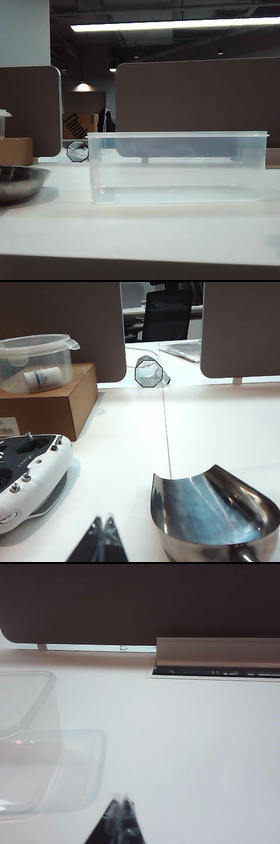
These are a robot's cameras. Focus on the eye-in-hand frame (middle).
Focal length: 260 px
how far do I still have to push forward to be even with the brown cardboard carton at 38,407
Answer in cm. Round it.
36 cm.
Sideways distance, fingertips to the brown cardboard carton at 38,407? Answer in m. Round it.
Left: 0.16 m.
